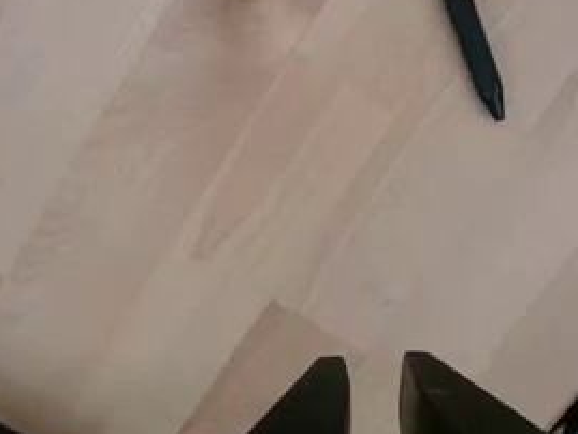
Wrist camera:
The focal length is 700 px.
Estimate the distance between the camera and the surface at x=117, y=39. Approximately 260 millimetres
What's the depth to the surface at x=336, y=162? Approximately 276 millimetres
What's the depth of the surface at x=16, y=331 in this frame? Approximately 283 millimetres
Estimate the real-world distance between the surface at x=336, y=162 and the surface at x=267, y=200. Approximately 31 millimetres
